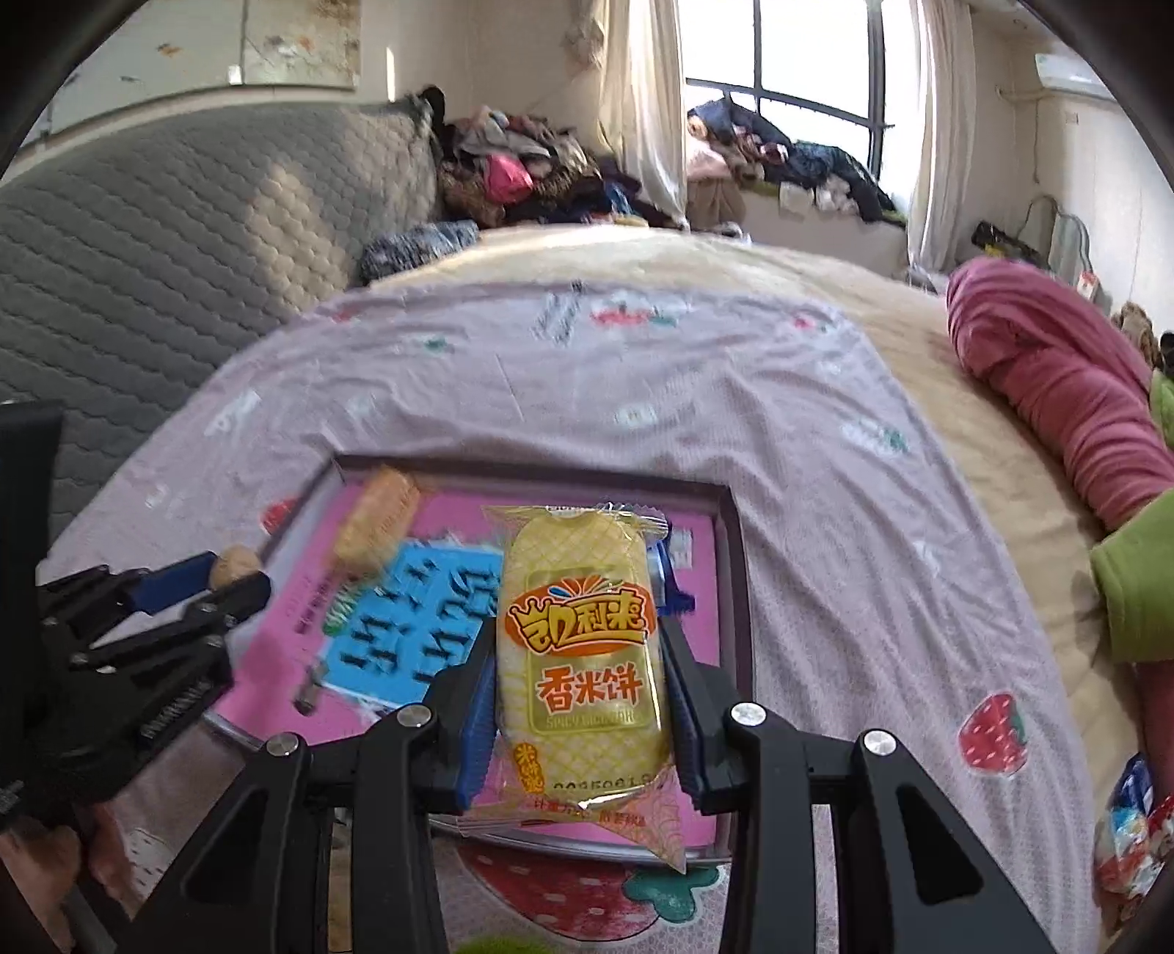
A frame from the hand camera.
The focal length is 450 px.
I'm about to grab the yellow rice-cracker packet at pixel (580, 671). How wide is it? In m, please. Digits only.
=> 0.04
